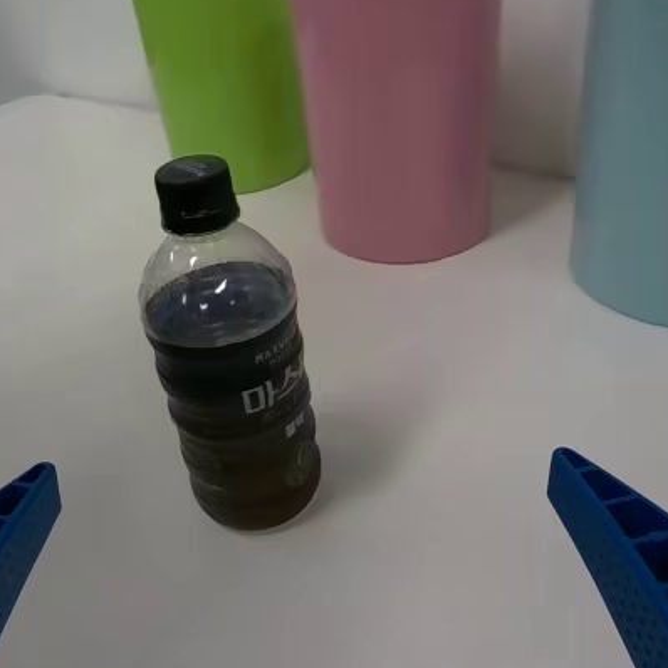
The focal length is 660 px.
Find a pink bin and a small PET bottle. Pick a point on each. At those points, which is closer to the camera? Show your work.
Pink bin: pixel (396, 93), depth ≈ 45.1 cm
Small PET bottle: pixel (230, 368), depth ≈ 27.0 cm
Depths: 27.0 < 45.1
Closer to the camera: small PET bottle
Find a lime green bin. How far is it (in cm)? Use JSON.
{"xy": [220, 56], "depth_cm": 60.3}
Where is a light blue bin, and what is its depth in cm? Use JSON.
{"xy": [647, 125], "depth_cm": 37.2}
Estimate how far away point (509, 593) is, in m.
0.284
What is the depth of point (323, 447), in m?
0.371
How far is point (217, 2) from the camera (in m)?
0.577
